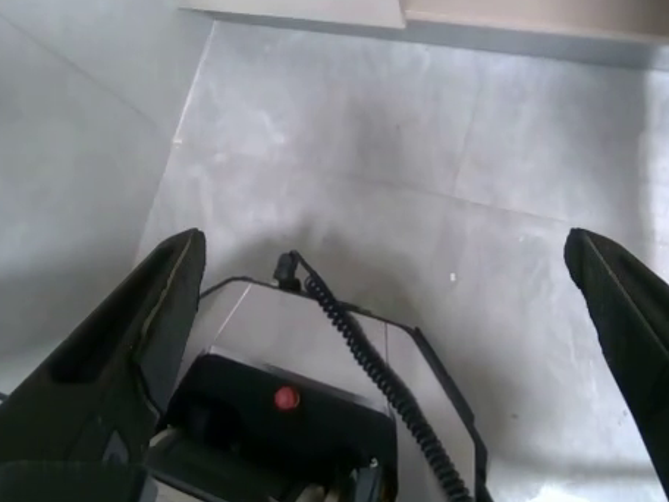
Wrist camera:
depth reading for point <398, 124>: 33.3 inches
closest between point <173, 464> and point <0, 103>: Point <173, 464>
point <96, 148> → point <606, 72> length: 33.0 inches
point <267, 414> depth estimate: 21.9 inches
point <96, 148> distance to camera: 32.2 inches
point <606, 72> depth estimate: 29.5 inches
straight-line distance point <531, 131> to point <267, 414>: 23.4 inches
point <531, 131> z distance from camera: 30.5 inches
